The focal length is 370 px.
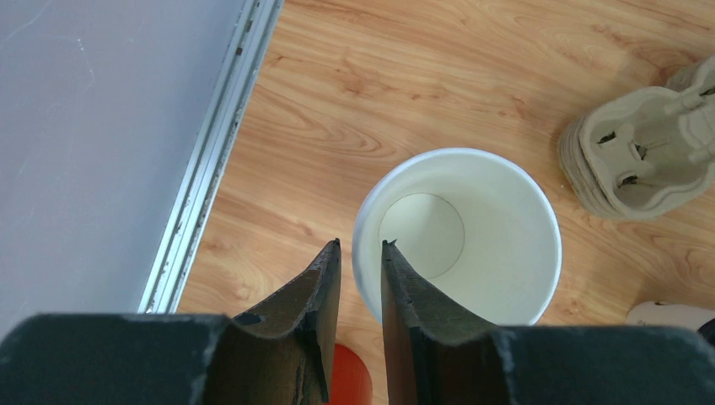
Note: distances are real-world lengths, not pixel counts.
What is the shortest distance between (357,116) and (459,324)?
1.170ft

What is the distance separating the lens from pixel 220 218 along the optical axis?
16.15 inches

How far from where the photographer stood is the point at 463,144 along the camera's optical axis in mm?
400

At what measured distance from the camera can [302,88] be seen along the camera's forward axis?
0.41 meters

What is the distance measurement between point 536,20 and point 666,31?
139 millimetres

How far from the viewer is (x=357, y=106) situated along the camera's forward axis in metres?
0.41

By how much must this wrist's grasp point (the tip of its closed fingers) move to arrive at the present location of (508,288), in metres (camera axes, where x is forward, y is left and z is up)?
(0.025, -0.070, -0.022)

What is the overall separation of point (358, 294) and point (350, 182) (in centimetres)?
12.4

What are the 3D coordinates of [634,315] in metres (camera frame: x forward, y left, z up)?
(0.384, -0.288, -0.116)

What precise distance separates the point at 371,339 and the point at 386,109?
0.835 feet

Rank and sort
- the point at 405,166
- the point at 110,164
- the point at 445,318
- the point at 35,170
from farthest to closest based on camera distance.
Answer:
1. the point at 110,164
2. the point at 35,170
3. the point at 405,166
4. the point at 445,318

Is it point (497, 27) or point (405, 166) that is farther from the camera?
point (497, 27)

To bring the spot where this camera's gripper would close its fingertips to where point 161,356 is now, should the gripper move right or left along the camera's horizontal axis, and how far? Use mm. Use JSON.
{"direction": "left", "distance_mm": 16}

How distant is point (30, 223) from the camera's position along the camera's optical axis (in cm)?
28.0

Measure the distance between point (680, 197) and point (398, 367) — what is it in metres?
0.35

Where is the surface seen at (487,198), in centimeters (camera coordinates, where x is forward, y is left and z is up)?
(18.7, -6.3, 0.4)

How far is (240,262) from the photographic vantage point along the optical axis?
1.340 ft

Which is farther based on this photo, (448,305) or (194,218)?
(194,218)

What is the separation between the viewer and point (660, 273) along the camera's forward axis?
1.272 ft

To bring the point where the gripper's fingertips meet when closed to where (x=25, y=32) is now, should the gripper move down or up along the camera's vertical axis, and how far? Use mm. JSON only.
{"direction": "up", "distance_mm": 128}

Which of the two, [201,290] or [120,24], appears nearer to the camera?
[120,24]

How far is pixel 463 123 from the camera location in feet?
1.31

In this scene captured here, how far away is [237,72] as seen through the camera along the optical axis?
0.46 meters

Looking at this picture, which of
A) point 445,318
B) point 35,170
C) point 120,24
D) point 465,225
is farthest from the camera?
point 120,24

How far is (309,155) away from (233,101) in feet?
0.38

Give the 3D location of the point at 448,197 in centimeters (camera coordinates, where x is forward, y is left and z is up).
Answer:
(23.4, -5.4, 0.6)

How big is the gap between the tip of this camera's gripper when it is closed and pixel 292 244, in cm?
26.9
